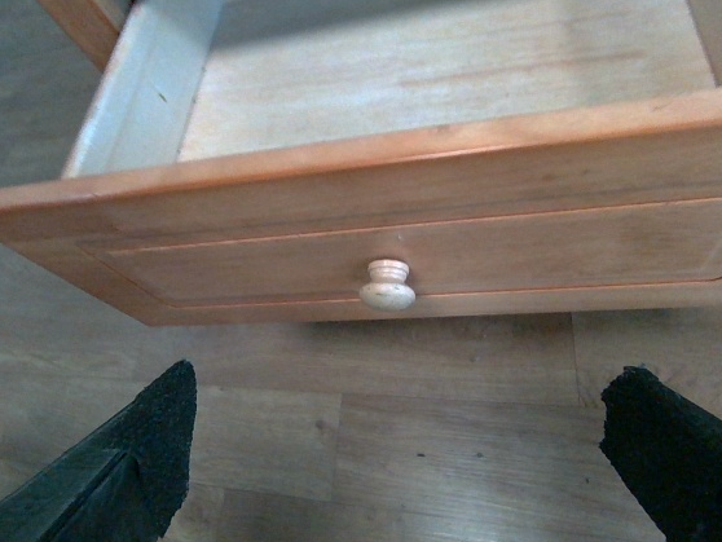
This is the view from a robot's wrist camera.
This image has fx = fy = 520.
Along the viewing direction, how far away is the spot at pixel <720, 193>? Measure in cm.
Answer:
17.2 cm
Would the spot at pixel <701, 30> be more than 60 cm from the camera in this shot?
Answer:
no
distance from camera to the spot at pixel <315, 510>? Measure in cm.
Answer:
50.7 cm
